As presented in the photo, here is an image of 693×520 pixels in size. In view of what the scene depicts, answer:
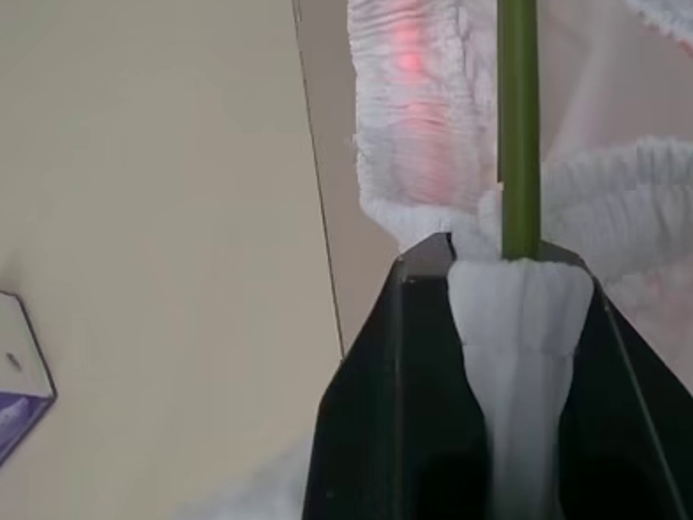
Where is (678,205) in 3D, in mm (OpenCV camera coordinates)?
(42, -7, 84)

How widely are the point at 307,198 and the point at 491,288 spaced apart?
0.276m

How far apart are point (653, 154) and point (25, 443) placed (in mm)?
395

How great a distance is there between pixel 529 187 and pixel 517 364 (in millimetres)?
20

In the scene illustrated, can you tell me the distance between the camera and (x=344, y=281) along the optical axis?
30.7 centimetres

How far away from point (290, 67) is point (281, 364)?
16.0 centimetres

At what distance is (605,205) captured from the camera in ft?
0.270

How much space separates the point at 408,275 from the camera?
0.074 m

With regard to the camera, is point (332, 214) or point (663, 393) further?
point (332, 214)

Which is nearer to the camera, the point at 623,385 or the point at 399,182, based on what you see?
the point at 623,385

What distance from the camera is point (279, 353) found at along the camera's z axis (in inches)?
12.34

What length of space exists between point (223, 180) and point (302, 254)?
0.077 meters

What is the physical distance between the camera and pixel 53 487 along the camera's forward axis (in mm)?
372

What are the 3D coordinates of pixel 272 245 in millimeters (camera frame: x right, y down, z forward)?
(-35, -7, 338)

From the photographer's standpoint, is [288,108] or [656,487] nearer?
[656,487]

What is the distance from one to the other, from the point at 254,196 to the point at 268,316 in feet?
0.219

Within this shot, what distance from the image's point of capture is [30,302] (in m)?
0.438

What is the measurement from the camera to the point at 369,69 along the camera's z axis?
14.2cm

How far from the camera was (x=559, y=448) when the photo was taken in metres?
0.062

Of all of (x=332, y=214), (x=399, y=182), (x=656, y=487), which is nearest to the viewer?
(x=656, y=487)

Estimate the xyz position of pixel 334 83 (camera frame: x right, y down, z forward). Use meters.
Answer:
(-0.006, -0.090, 0.350)

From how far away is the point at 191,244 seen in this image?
14.66 inches

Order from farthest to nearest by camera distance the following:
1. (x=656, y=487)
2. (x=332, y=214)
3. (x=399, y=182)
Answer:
1. (x=332, y=214)
2. (x=399, y=182)
3. (x=656, y=487)
